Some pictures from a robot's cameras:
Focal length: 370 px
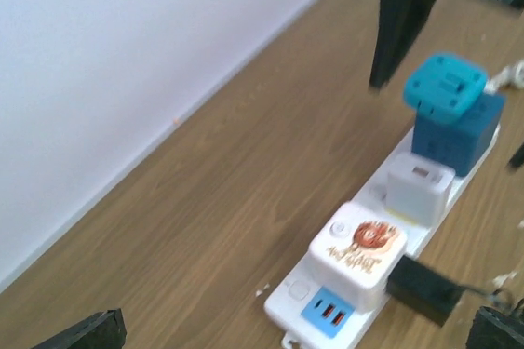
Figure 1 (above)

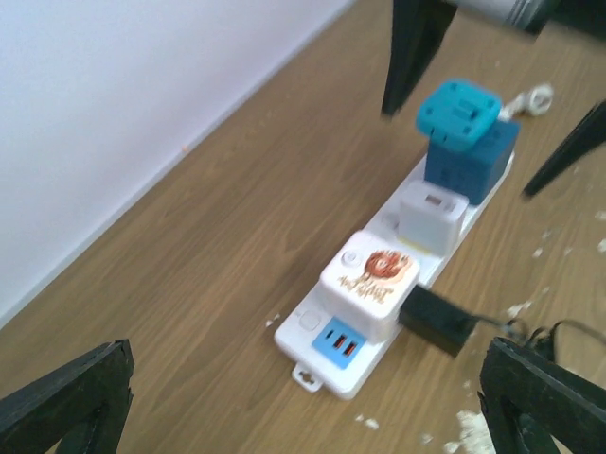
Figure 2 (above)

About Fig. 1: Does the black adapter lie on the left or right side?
Right
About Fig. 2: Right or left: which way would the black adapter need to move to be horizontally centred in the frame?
Left
